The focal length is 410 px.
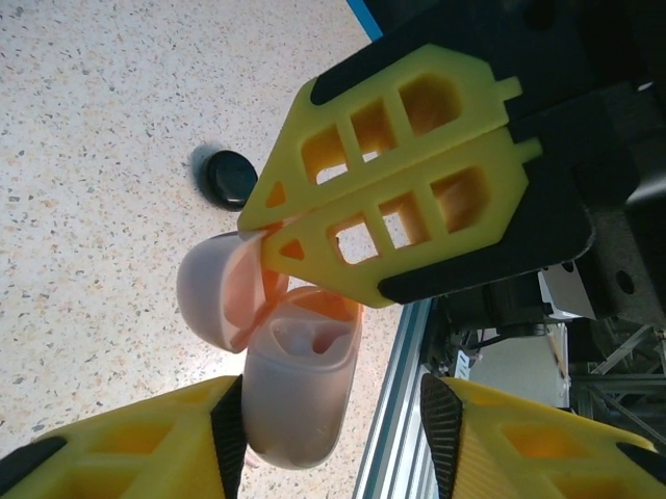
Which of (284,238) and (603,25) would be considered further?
(284,238)

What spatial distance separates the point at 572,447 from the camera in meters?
0.061

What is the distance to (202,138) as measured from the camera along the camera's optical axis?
1.068 feet

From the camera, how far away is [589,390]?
10.202ft

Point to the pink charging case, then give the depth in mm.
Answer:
(302, 405), 74 mm

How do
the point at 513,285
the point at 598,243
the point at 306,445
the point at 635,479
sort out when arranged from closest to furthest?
the point at 635,479 < the point at 306,445 < the point at 598,243 < the point at 513,285

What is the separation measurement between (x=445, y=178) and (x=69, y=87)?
0.913ft

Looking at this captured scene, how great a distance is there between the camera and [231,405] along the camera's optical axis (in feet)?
0.263

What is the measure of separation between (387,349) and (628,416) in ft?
11.315

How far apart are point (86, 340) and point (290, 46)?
0.353 meters

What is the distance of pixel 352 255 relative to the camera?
0.431m

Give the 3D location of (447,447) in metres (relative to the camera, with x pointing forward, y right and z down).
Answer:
(0.076, 0.022, 0.038)

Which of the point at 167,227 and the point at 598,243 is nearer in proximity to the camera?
the point at 598,243

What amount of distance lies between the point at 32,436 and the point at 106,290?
8.3cm

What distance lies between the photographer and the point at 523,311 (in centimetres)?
45.0

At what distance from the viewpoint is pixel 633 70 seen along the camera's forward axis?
0.065 m

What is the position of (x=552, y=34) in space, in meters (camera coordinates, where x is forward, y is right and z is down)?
(0.068, 0.037, -0.036)

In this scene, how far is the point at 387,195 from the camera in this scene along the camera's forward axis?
8.0 centimetres
